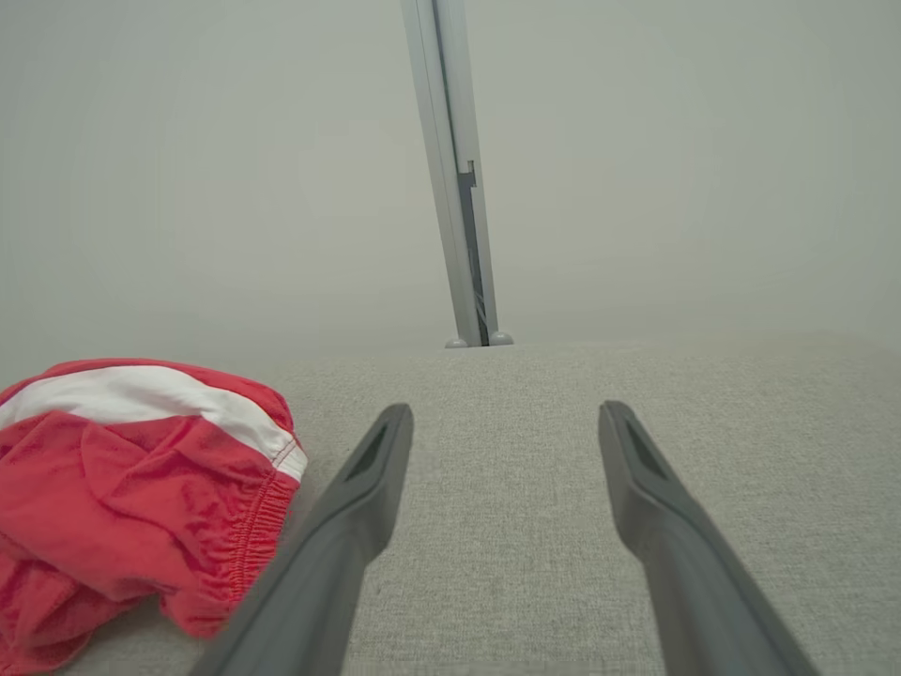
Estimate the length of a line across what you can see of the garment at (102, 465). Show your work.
Physical span ≈ 12.2 cm
Opposite edges: (102, 361), (102, 622)
Span in the image = 622 − 361 = 261 px
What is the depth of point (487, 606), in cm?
20.3
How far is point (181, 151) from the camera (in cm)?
63.5
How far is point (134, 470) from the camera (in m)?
0.20
